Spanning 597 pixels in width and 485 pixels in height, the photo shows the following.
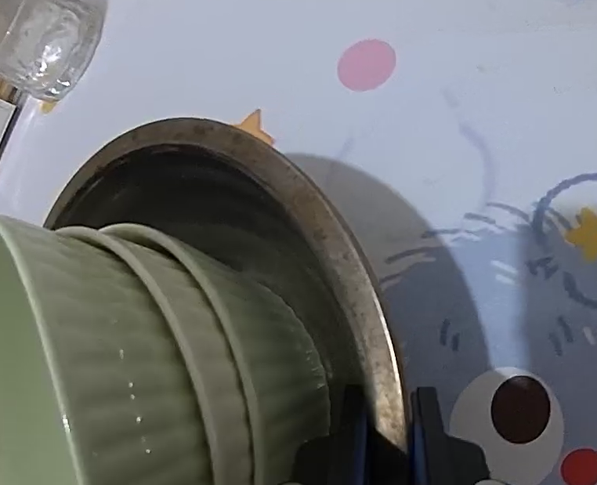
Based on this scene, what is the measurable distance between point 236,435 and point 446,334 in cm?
8.1

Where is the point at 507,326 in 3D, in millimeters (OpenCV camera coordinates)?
(67, 27, 144)

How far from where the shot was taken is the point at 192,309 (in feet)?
0.385

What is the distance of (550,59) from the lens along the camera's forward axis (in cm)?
14.7

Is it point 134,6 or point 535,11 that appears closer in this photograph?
point 535,11

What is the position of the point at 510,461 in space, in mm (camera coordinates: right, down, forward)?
(68, 73, 136)

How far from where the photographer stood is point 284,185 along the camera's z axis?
0.117 meters

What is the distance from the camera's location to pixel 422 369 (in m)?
0.156

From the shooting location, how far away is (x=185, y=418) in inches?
4.00

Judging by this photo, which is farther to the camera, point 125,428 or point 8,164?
point 8,164

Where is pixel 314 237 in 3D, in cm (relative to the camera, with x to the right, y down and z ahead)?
(0.4, -0.1, 11.0)

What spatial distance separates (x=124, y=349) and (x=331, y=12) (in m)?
0.169

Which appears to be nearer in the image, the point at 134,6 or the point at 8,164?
the point at 134,6

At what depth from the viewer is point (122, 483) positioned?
0.262ft

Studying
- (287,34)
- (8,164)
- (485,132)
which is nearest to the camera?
(485,132)

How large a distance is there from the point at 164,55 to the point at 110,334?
207 mm

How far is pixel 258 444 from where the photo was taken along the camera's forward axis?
0.375 feet

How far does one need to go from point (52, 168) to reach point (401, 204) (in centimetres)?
24.8

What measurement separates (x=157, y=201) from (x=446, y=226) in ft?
0.339

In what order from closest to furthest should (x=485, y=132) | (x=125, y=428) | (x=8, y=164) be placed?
(x=125, y=428)
(x=485, y=132)
(x=8, y=164)

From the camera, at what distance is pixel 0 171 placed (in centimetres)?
35.1

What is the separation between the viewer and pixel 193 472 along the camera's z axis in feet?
0.325

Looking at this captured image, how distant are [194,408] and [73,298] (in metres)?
0.038
